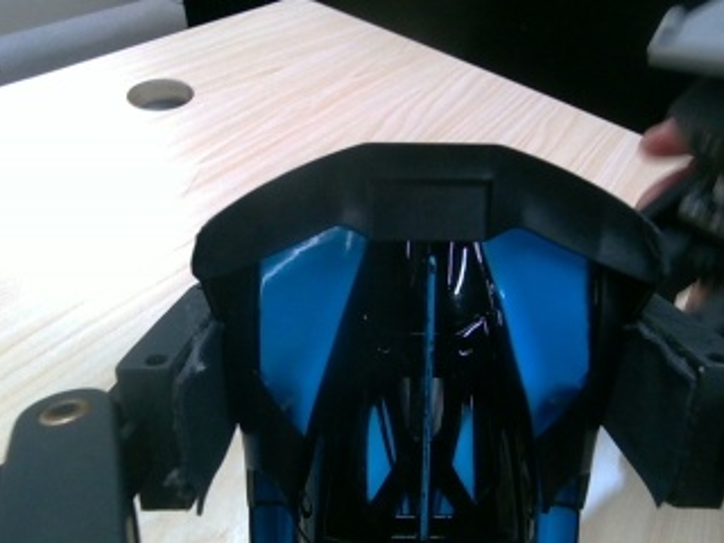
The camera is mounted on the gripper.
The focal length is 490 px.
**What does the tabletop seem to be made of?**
Light-coloured wood or wood-look laminate

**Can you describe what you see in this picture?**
A shiny blue and black object, like a toy car, sits between dark gripper jaws over a pale wood-grain table with a round hole, while part of a hand and some blurry dark equipment show at the right.

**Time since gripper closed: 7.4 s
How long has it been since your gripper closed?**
7.4 seconds

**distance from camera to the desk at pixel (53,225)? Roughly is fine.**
28 centimetres.

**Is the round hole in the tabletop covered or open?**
The round hole is open, with no cover on it.

